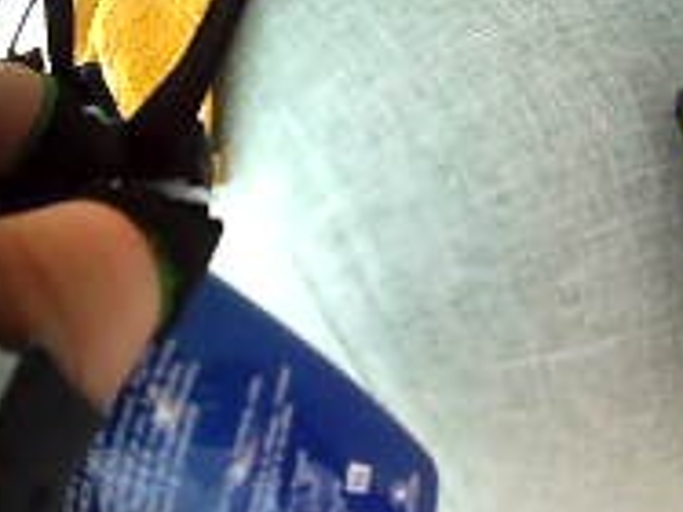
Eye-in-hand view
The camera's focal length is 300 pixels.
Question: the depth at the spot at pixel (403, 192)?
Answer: 102 mm

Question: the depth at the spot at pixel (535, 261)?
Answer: 84 mm

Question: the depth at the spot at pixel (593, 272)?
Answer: 73 mm

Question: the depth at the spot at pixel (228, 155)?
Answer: 143 mm

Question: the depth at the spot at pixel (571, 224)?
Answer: 74 mm

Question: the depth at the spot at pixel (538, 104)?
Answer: 68 mm

